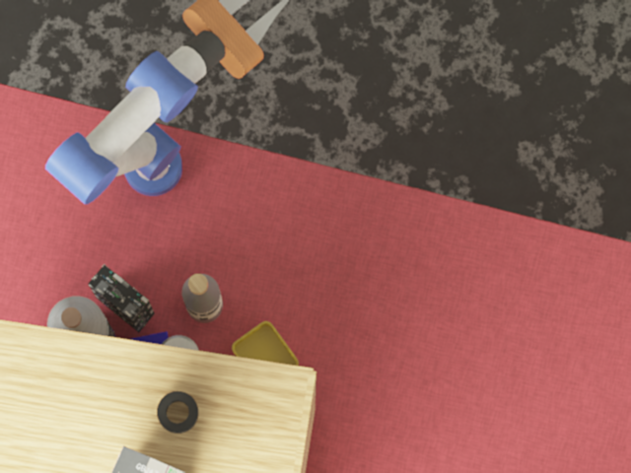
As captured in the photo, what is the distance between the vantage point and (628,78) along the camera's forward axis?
15.355 ft

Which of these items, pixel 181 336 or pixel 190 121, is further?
pixel 190 121

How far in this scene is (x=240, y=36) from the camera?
3565 millimetres

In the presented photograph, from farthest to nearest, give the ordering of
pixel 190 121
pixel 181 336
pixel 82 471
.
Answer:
pixel 190 121, pixel 181 336, pixel 82 471

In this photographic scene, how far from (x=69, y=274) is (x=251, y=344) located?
0.323 m

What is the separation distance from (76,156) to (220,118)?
1.274m

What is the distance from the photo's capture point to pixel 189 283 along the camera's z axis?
11.778 ft

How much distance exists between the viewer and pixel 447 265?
12.567 feet

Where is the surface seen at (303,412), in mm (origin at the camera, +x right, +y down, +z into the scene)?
(-17, 246, 3245)

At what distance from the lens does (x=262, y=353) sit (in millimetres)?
3801

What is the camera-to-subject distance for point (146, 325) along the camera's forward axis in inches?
150.04

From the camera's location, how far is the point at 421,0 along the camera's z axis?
15.443ft

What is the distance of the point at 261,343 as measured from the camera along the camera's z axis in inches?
149.74

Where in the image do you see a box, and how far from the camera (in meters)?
(121, 298), 3.659 meters

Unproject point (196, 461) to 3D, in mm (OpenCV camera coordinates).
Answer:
(-166, 314, 3233)

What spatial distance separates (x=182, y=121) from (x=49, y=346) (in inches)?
57.36

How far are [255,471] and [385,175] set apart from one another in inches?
59.01
